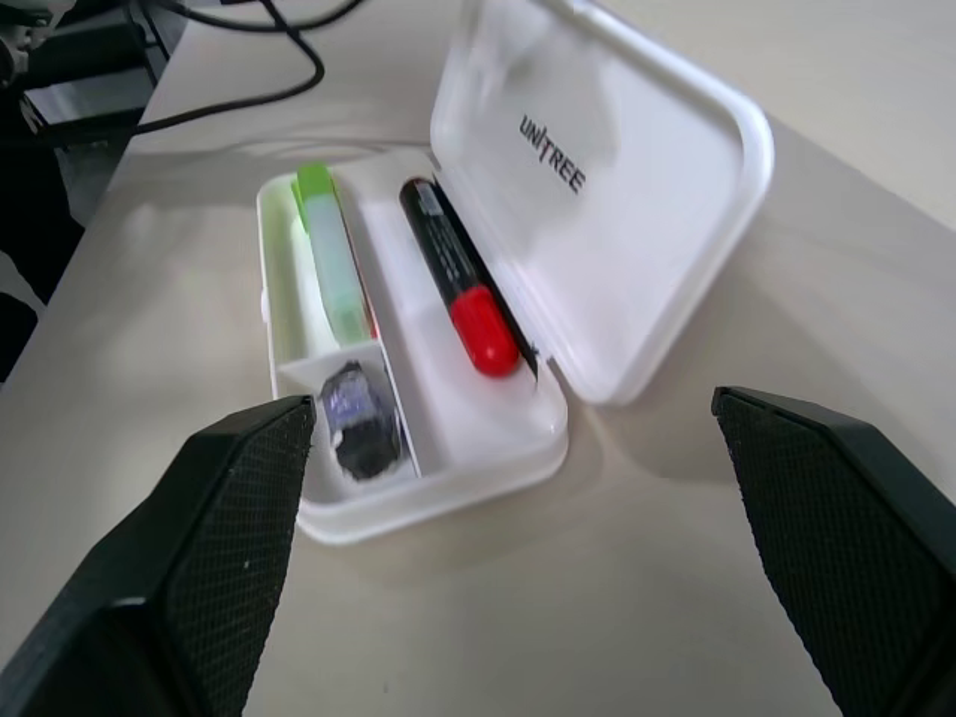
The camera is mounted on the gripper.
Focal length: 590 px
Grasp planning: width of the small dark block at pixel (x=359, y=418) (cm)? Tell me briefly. I'd estimate 2.3 cm.
